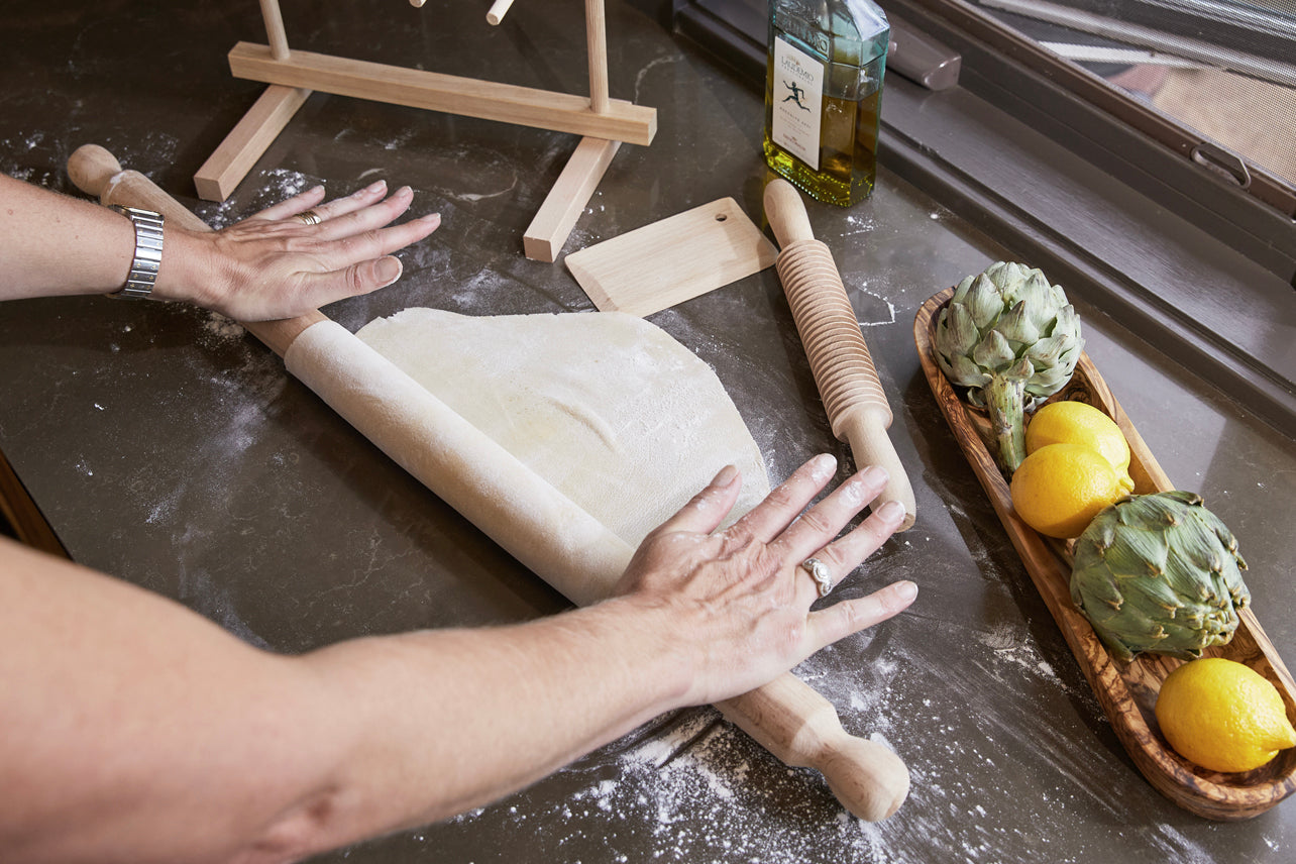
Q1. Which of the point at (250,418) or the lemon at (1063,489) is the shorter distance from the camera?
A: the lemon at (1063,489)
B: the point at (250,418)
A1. A

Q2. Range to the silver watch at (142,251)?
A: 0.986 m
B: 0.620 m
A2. A

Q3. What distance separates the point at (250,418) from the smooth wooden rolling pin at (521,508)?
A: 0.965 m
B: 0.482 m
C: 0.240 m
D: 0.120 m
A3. C

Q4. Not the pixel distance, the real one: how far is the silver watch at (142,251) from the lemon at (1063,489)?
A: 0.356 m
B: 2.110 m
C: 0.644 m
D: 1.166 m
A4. C

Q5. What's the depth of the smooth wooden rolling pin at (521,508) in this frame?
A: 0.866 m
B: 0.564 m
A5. A

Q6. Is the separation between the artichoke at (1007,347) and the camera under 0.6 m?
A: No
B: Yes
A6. A

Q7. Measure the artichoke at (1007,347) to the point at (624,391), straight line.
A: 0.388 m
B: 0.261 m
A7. B

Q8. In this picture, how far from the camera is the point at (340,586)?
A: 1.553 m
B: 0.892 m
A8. B

